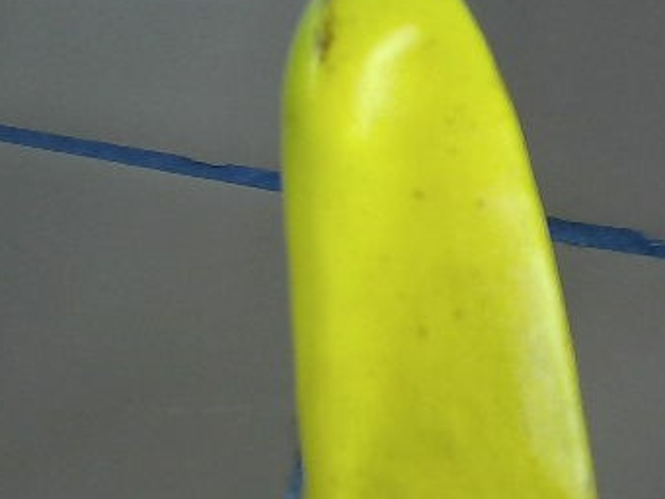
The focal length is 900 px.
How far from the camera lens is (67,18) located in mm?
544

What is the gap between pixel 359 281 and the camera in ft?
0.42

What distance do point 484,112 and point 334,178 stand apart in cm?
2.6

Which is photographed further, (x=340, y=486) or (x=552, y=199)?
(x=552, y=199)

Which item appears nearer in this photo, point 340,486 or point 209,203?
point 340,486

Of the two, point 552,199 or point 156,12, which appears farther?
point 156,12

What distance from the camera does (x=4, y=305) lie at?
51.6cm

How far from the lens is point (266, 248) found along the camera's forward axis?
44.5 centimetres

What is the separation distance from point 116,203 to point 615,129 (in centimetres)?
26.5

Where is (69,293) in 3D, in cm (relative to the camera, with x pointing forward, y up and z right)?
(49.5, -2.4, -14.3)

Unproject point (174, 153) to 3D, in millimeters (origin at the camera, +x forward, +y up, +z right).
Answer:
(484, 51, -84)

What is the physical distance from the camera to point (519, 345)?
124mm

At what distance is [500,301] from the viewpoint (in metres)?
0.13

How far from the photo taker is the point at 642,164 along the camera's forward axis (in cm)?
37.1

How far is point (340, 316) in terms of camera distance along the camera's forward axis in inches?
5.09

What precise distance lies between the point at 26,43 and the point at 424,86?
18.72 inches

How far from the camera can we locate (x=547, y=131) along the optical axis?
0.39 metres

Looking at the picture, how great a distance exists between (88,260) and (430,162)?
0.39 m

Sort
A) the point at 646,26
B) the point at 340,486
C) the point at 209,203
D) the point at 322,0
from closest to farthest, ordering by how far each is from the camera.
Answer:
the point at 340,486 → the point at 322,0 → the point at 646,26 → the point at 209,203

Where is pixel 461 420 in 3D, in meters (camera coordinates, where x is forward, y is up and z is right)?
(0.121, -0.023, 0.017)

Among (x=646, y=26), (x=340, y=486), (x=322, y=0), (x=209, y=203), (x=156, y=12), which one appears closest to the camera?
(x=340, y=486)

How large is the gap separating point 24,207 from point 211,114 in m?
0.13

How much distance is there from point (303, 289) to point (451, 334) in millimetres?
25
